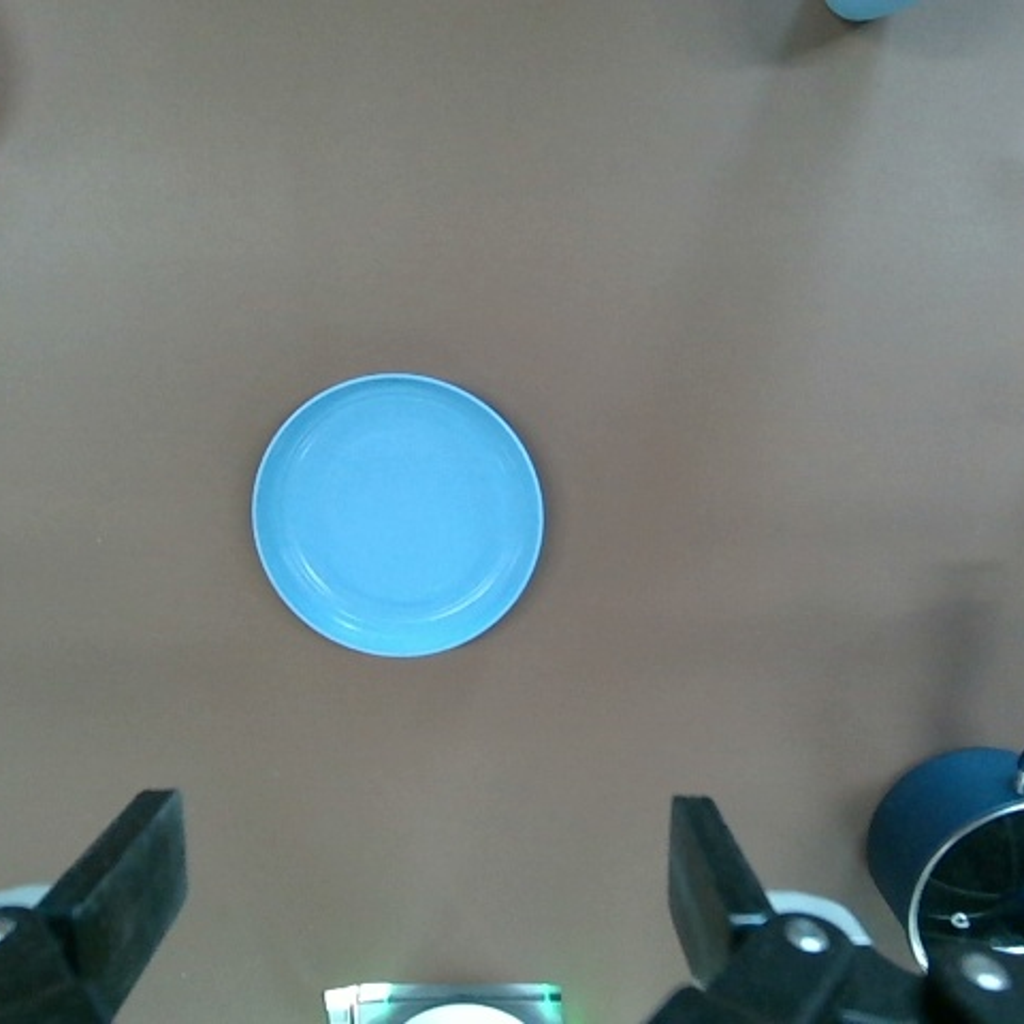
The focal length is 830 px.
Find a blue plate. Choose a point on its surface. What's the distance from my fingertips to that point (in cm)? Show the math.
Where the fingertips would meet: at (435, 815), depth ≈ 16.4 cm
Blue plate: at (395, 496), depth ≈ 58.0 cm
Ahead = object depth − fingertip depth = 58.0 − 16.4 = 41.6 cm
Right of the fingertips ≈ -5.5 cm
Down from the fingertips ≈ -7.3 cm
Total distance = √(ahead² + right² + down²) = √(41.6² + (-5.5)² + (-7.3)²) = 42.6 cm
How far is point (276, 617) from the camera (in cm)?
60.9
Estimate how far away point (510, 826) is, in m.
0.644
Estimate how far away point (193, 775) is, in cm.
63.8
